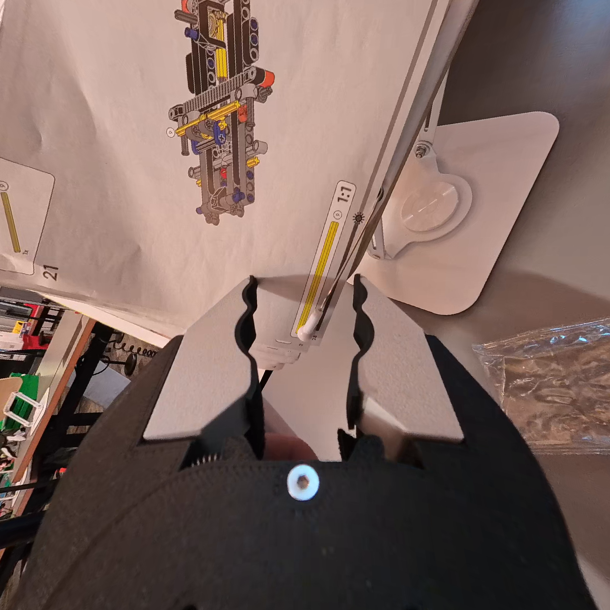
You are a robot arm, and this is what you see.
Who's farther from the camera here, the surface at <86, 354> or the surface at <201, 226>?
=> It's the surface at <86, 354>.
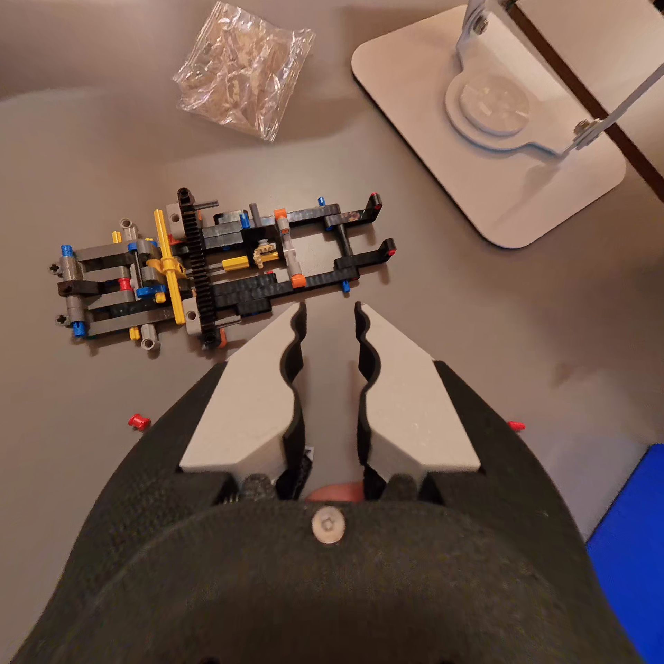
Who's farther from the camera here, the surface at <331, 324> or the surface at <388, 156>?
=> It's the surface at <388, 156>.
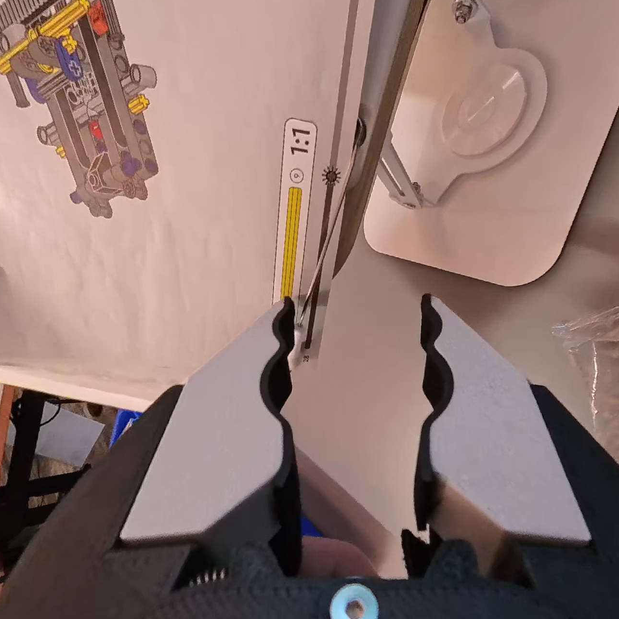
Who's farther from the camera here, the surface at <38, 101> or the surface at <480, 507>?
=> It's the surface at <38, 101>.
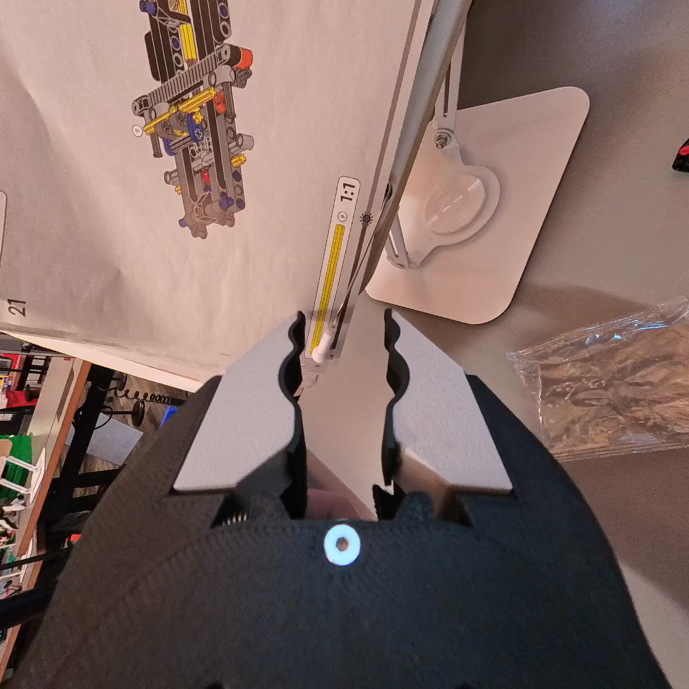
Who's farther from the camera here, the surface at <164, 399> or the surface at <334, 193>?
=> It's the surface at <164, 399>.
